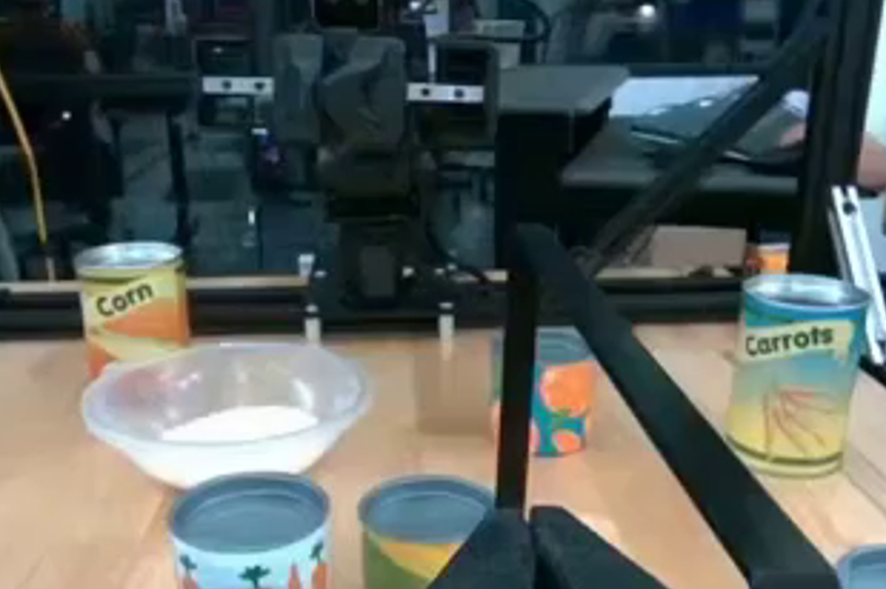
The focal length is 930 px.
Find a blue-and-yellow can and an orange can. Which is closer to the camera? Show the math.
Blue-and-yellow can: pixel (804, 310), depth ≈ 47.9 cm
Orange can: pixel (130, 273), depth ≈ 57.3 cm
Comparison: 47.9 < 57.3
Closer: blue-and-yellow can
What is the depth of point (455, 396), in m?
0.625
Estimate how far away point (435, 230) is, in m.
0.772
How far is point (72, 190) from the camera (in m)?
3.436
